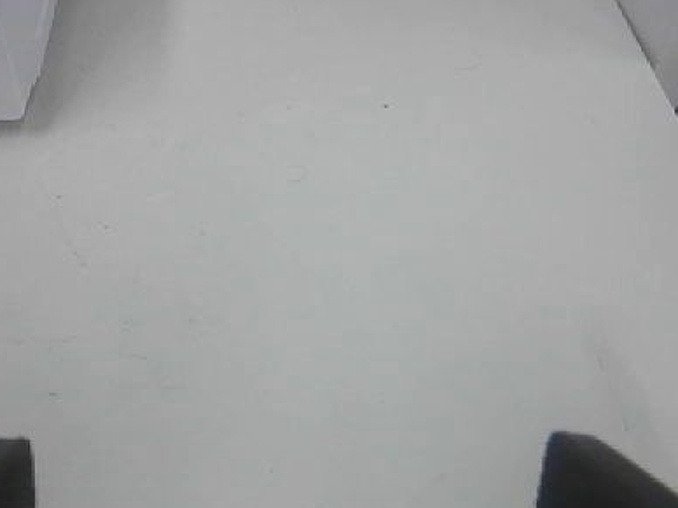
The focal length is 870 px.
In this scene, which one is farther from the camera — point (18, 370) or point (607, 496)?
point (18, 370)

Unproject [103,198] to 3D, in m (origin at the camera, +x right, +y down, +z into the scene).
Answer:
(-0.133, -0.032, 0.488)

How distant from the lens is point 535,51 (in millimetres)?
605

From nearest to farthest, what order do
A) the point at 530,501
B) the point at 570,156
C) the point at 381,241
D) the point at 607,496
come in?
the point at 607,496 → the point at 530,501 → the point at 381,241 → the point at 570,156

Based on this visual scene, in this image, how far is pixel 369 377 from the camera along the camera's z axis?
1.373 ft

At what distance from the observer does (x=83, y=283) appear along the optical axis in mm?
445

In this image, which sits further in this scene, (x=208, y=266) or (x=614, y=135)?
(x=614, y=135)

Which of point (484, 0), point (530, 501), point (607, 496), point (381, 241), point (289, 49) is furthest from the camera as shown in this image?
point (484, 0)

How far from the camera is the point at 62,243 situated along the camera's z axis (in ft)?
1.52

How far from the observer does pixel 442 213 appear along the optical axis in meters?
0.50

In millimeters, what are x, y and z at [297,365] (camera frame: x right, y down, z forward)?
(-20, 54, 420)

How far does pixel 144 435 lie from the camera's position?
15.34 inches

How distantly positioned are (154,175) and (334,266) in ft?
0.40

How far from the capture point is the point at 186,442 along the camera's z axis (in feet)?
1.28

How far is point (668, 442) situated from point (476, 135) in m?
0.22

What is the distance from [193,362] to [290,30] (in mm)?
282

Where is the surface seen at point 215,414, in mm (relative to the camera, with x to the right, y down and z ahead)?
(-57, 74, 399)

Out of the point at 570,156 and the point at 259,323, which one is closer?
the point at 259,323

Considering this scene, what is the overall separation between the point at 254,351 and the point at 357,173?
14.0cm

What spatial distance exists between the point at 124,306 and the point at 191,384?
0.06 m

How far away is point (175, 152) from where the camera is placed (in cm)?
51.6

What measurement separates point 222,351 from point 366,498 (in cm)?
10.1

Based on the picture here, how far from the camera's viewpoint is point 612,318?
1.486ft
